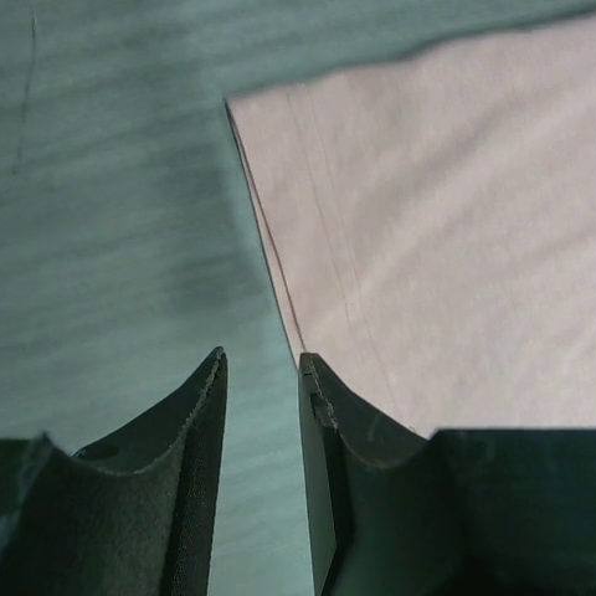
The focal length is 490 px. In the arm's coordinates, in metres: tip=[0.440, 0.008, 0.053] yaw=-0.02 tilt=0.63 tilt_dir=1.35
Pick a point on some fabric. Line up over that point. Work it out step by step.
Fabric: pixel (465, 211)
Spot straight below the gripper: (252, 324)
Error right in the picture ≈ 0.079 m
Error up in the picture ≈ 0.042 m
Picture right, in the arm's axes = (cos(yaw), sin(yaw)) = (cos(-0.02), sin(-0.02)) = (1.000, -0.020)
Picture up, in the arm's axes = (-sin(yaw), cos(yaw)) = (0.020, 1.000)
Move = error right · picture right + error up · picture up = 0.079 · (1.000, -0.020) + 0.042 · (0.020, 1.000) = (0.080, 0.040) m
Goal = tip + move = (0.440, 0.008) + (0.080, 0.040) = (0.520, 0.048) m
Distance to move = √(0.080² + 0.040²) = 0.089 m
Already lined up (within 0.02 m)? 0.089 ≥ 0.02, so no
